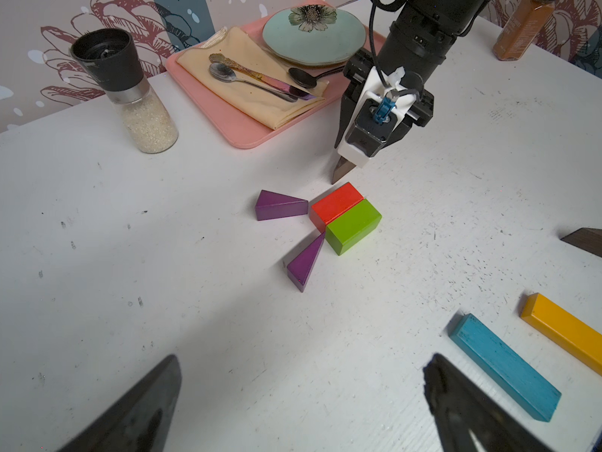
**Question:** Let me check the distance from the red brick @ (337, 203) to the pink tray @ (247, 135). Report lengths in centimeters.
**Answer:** 18.4 centimeters

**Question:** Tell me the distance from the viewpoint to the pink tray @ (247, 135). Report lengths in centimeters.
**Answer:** 38.5 centimeters

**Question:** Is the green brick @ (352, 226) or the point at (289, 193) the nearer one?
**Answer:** the green brick @ (352, 226)

